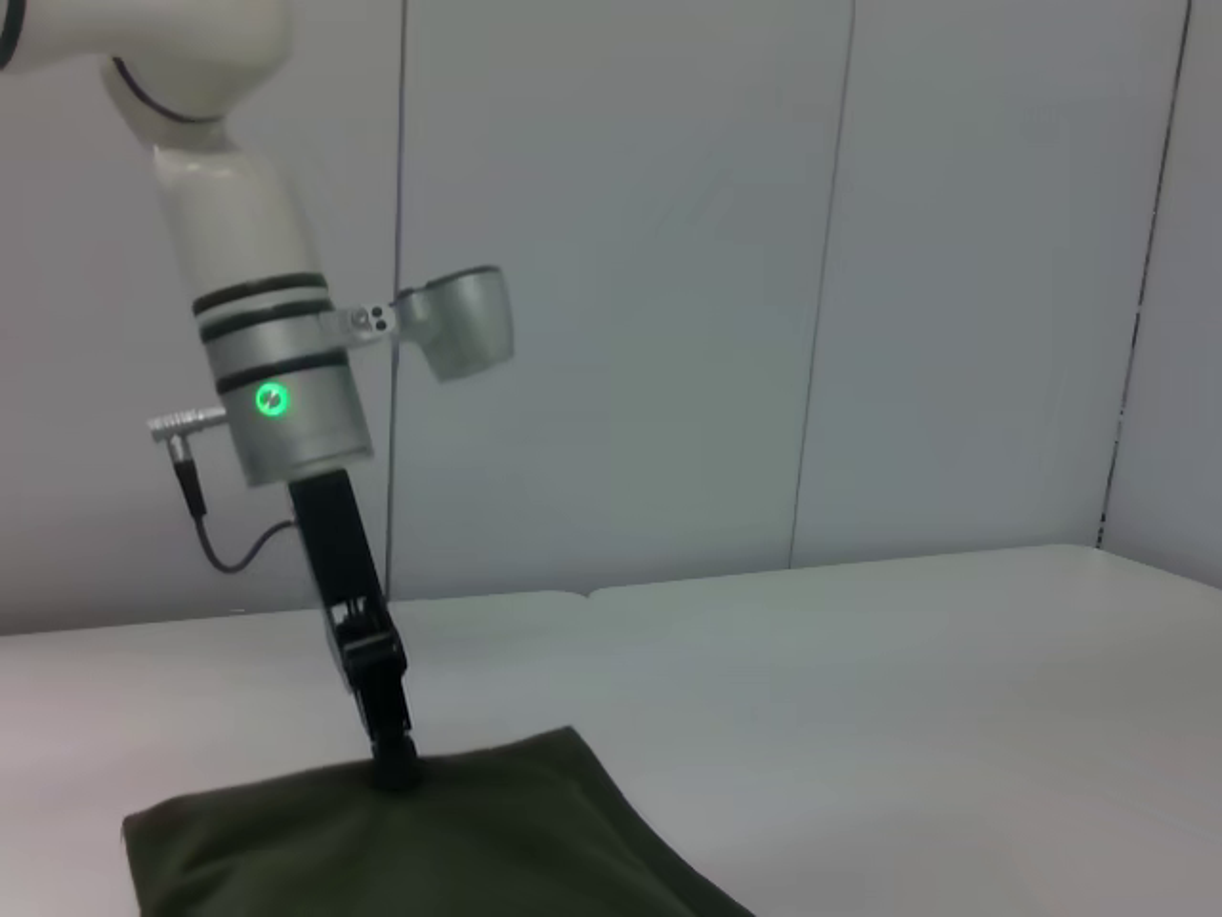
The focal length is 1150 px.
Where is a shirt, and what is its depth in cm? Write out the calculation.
Position in the image: (421, 841)
Edges: (125, 822), (644, 822)
Apparent span = 644 - 125 = 519 px
Actual span ~ 24.5 cm
Distance = focal length * actual span / apparent span = 1150 * 24.5 / 519 = 54.3 cm
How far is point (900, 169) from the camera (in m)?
1.038
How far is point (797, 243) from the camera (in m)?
1.013
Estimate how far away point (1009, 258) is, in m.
1.114
